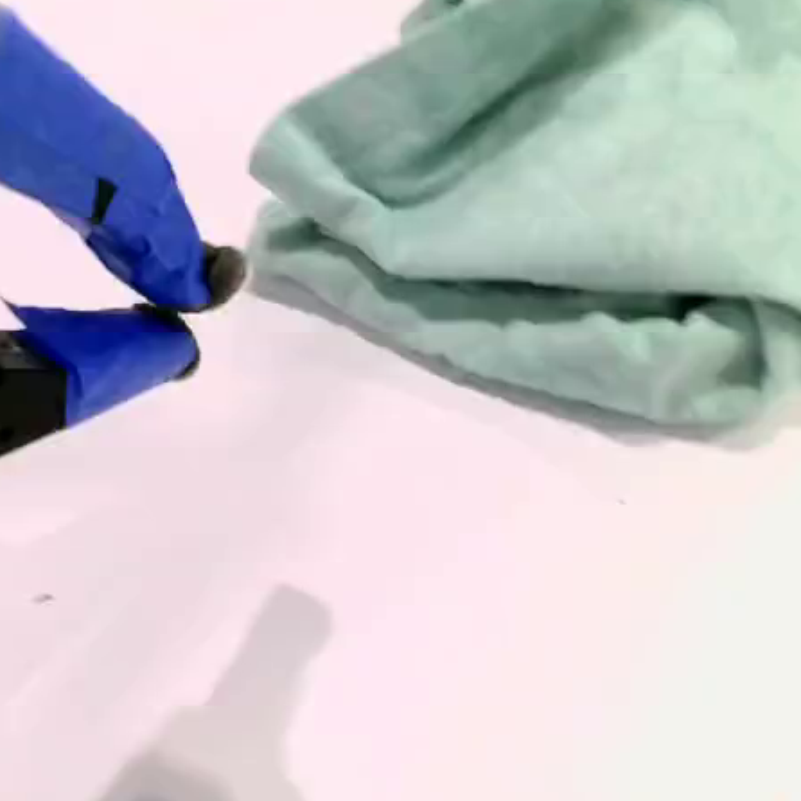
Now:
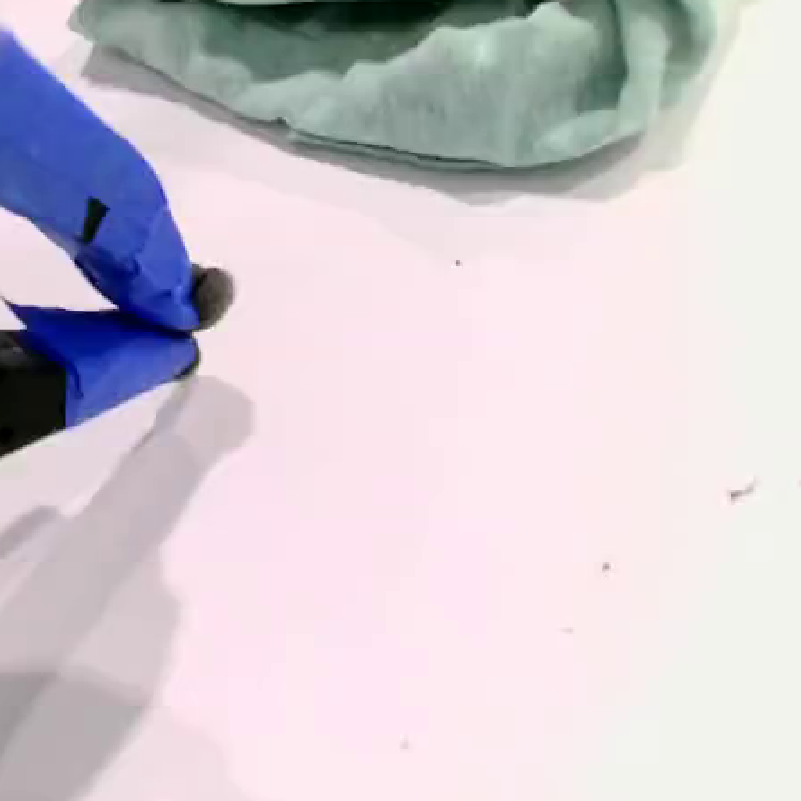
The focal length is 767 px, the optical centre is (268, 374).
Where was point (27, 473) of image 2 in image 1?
[244, 598]
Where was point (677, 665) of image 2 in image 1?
out of view
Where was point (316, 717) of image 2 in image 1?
out of view
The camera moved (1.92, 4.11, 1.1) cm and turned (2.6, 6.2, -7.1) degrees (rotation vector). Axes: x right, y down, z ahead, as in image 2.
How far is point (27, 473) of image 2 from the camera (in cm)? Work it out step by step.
Same point in image 1: (244, 598)
Lens distortion: too large to triangulate
Depth by eye: about 16.9 cm
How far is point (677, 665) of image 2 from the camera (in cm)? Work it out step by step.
Same point in image 1: out of view, so can't triangulate
Depth by eye: about 10.1 cm
